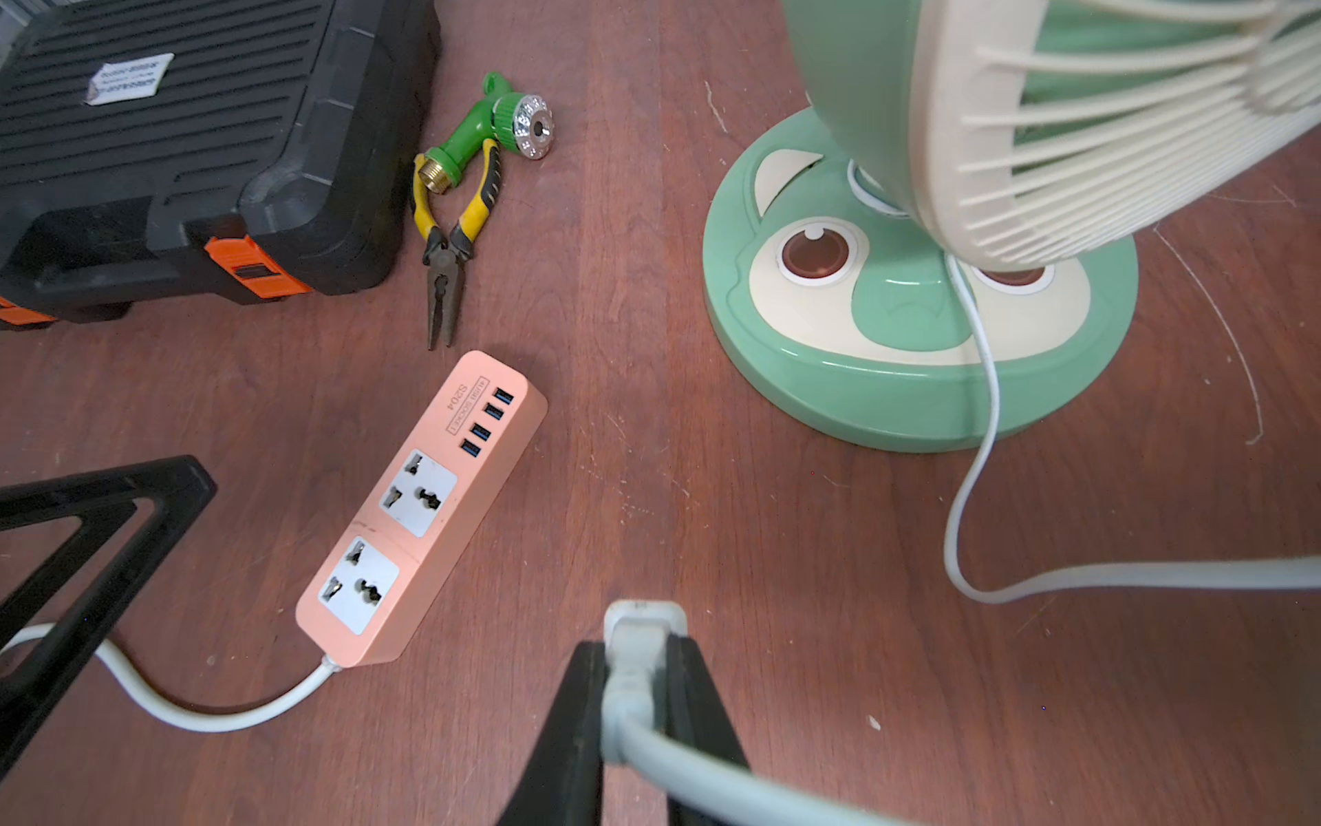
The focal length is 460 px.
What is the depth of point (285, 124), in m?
0.305
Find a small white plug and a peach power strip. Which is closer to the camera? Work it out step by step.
Small white plug: pixel (640, 623), depth ≈ 9.5 cm
Peach power strip: pixel (373, 589), depth ≈ 24.0 cm
Depths: 9.5 < 24.0
Closer: small white plug
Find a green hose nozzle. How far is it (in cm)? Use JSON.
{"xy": [511, 115], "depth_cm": 33.9}
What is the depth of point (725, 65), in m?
0.376
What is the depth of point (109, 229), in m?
0.320
